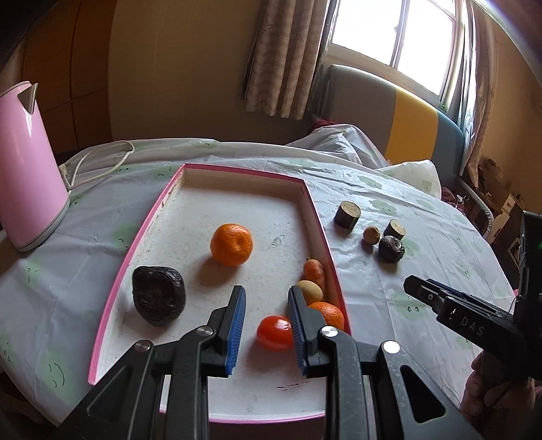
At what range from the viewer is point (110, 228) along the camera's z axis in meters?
0.21

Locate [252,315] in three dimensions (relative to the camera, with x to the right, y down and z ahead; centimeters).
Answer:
(-1.2, 6.8, 17.1)

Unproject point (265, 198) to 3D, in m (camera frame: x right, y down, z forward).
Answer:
(-0.002, -0.055, 0.301)

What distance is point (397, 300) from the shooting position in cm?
20.8

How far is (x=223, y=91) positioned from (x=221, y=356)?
51.58 inches

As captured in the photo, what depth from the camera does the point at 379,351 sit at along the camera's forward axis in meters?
0.07

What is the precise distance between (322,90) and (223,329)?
1.21 m

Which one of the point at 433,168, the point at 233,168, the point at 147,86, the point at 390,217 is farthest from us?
the point at 147,86

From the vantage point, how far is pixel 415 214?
0.38 metres

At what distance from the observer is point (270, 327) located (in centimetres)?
14.2

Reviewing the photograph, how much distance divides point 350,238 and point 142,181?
1.087 feet

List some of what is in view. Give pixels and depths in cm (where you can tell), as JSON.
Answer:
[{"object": "round orange", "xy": [231, 244], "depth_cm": 18.4}, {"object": "pale yellow fruit", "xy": [310, 290], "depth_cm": 17.2}, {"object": "shallow pink-rimmed tray", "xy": [276, 225], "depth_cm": 26.1}, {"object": "red-orange fruit", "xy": [273, 332], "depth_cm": 14.0}, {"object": "pink kettle", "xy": [25, 169]}, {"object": "dark wrinkled fruit", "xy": [159, 295], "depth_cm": 13.9}]

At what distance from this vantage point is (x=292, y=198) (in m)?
0.31

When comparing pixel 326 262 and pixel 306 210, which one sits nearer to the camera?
pixel 326 262

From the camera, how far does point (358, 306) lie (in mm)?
197

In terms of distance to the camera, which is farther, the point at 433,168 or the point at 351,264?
the point at 433,168

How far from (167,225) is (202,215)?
0.05 meters

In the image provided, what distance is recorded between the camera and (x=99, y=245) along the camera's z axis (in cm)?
19.0
